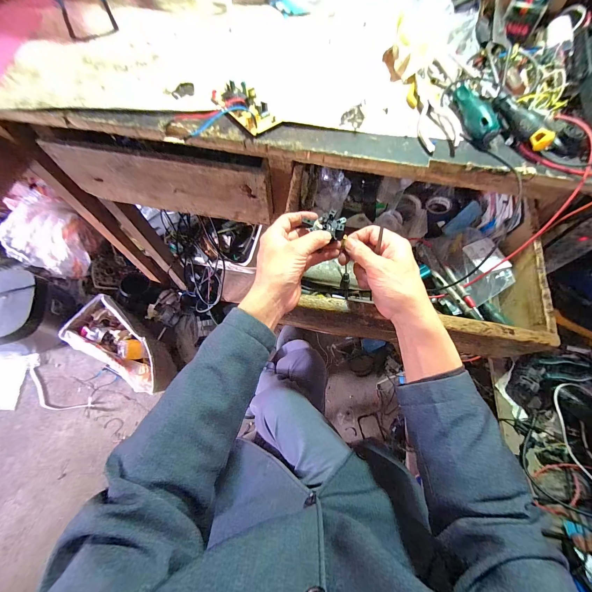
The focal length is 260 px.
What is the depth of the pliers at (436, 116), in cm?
37.3
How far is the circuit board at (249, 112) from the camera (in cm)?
36.5
